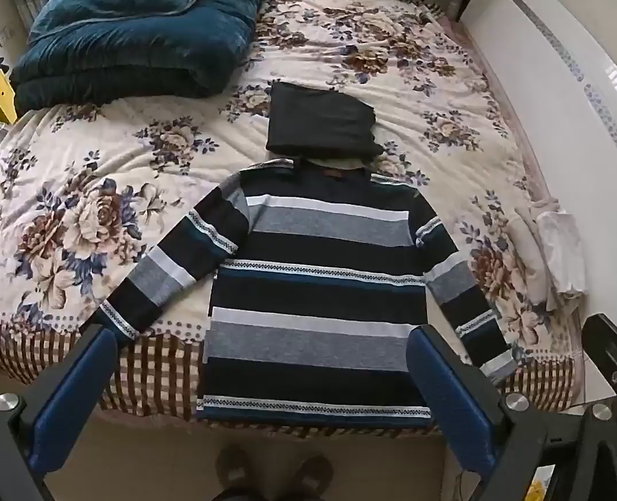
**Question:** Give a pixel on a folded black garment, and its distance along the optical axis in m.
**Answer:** (x=320, y=120), 0.99 metres

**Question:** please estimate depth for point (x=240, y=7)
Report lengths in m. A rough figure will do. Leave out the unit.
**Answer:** 0.99

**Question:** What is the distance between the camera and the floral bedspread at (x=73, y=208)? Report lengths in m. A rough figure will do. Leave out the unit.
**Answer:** 0.80

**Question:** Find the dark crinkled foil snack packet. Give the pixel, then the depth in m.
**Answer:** Dark crinkled foil snack packet not found

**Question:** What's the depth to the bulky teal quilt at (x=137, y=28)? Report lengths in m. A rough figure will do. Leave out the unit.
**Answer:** 0.82

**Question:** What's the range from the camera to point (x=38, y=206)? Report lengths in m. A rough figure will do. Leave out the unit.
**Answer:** 0.79

